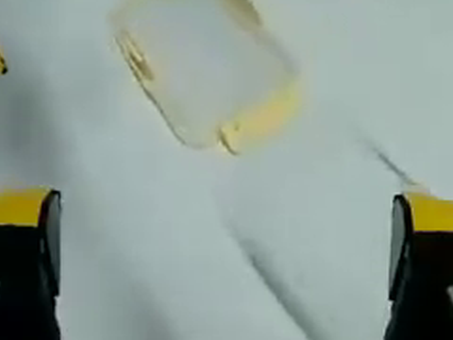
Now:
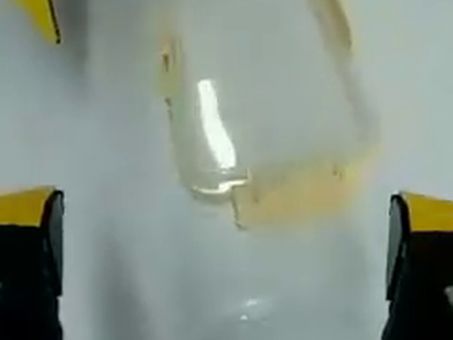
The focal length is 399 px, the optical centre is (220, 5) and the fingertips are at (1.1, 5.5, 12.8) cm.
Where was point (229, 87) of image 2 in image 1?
[188, 73]
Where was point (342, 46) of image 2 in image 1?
[256, 25]
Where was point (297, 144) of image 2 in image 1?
[248, 92]
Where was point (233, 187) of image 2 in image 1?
[218, 129]
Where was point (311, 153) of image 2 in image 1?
[260, 93]
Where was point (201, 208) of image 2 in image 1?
[200, 151]
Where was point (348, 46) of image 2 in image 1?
[260, 24]
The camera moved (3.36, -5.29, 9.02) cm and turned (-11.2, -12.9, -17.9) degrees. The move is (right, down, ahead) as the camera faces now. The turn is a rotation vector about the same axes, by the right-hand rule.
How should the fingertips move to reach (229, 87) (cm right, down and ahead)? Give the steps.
Same point in image 1: (188, 73)
Lens distortion: small
With the camera's turn undone = (188, 73) rotated by (11.2, 12.9, 17.9) degrees = (270, -4)
Disparity in y = -4 - 87 = -91 px
Pixels from centre = -4 - 5 = -9 px
Depth = (focal length × move down - pixels from centre × move ahead) / disparity = (399 × (-5.29) - (-9) × 9.02) / (-91) = (-2110.71 - (-81.18)) / (-91) = -2029.53 / (-91) = 22.3 cm
Right of the camera = (x - centre x) × depth / focal length = (229 - 220) × 22.3 / 399 = 0.5 cm
Down from the camera = (y - centre y) × depth / focal length = (87 - 5) × 22.3 / 399 = 4.6 cm
From the fingertips = (right, down, depth) - fingertips = (0.5, 4.6, 22.3) - (1.1, 5.5, 12.8) = (-0.6, -0.9, 9.5) cm
If I closed now, would that point be between the fingertips? no
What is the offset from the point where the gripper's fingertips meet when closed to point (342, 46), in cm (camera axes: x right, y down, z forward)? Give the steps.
Same point in image 1: (256, 25)
Lens distortion: small
With the camera's turn undone = (256, 25) rotated by (11.2, 12.9, 17.9) degrees = (353, -28)
Disparity in y = -28 - 46 = -74 px
Pixels from centre = -28 - 5 = -33 px
Depth = (focal length × move down - pixels from centre × move ahead) / disparity = (399 × (-5.29) - (-33) × 9.02) / (-74) = (-2110.71 - (-297.66)) / (-74) = -1813.05 / (-74) = 24.5 cm
Right of the camera ≈ 7.8 cm
Down from the camera ≈ 2.6 cm
From the fingertips = (right, down, depth) - fingertips = (7.8, 2.6, 24.5) - (1.1, 5.5, 12.8) = (6.7, -2.9, 11.7) cm
If I closed now, would that point be between the fingertips? no
